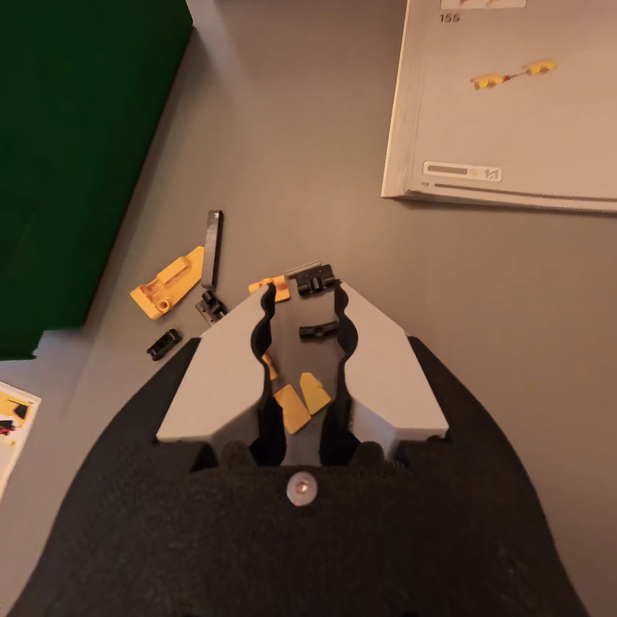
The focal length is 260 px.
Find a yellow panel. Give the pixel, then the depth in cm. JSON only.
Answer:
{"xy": [168, 283], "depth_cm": 17.8}

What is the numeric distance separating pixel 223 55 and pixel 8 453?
1.094ft

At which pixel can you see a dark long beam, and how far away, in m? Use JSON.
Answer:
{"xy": [212, 248], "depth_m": 0.174}

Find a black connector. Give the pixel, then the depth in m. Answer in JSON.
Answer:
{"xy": [317, 330], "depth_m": 0.160}

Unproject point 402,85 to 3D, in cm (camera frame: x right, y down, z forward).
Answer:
(6.4, -15.3, 17.7)

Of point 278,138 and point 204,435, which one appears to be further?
point 278,138

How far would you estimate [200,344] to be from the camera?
90mm

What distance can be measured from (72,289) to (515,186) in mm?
285

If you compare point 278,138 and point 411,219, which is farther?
point 278,138

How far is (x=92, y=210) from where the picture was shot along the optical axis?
169mm

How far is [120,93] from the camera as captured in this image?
6.59 inches

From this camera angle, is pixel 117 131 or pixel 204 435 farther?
pixel 117 131

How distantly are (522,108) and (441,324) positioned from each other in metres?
0.145

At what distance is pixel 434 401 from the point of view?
0.071 m

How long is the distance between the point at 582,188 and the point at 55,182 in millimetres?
298

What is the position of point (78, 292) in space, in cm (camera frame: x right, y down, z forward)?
(-15.5, -1.1, 17.5)

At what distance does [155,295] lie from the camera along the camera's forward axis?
6.91 inches

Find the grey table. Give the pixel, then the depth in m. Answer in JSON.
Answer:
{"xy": [300, 150], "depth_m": 0.184}

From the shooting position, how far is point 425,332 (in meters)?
0.154

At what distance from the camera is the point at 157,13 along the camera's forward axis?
0.178m

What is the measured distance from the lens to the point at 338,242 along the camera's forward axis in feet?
0.558
